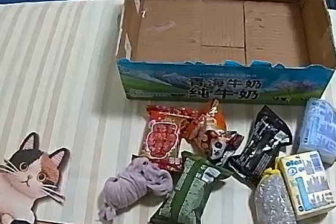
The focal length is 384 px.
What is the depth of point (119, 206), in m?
0.51
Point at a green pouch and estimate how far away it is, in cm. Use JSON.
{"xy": [191, 196], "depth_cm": 49.8}
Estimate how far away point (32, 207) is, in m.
0.52
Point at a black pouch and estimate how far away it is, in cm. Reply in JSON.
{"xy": [260, 152], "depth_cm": 55.2}
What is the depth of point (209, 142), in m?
0.55
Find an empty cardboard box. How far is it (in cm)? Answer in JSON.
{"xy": [228, 24], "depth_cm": 69.2}
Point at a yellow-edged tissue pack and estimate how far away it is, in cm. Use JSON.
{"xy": [307, 185], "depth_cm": 50.7}
